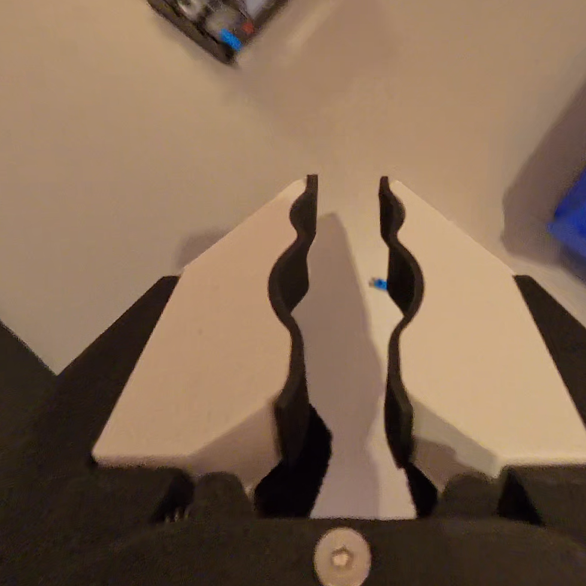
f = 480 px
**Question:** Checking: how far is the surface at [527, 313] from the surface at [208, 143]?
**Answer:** The straight-line distance between the surface at [527, 313] and the surface at [208, 143] is 206 millimetres.

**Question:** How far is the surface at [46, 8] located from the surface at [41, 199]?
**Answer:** Between the surface at [46, 8] and the surface at [41, 199], the distance is 103 millimetres.

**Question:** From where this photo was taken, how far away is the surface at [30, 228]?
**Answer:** The depth of the surface at [30, 228] is 257 millimetres.

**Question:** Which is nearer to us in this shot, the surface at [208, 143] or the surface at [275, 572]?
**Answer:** The surface at [208, 143] and the surface at [275, 572] differ in depth, and the closer of them is the surface at [275, 572].

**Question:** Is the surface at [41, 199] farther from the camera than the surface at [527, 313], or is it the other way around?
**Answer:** Depth comparison of the surface at [41, 199] and the surface at [527, 313]: the farther is the surface at [41, 199].

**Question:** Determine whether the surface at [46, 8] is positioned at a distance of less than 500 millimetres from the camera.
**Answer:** Yes.

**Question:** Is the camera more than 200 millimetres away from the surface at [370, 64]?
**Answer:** Yes.

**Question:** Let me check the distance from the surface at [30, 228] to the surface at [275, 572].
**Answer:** Between the surface at [30, 228] and the surface at [275, 572], the distance is 248 millimetres.

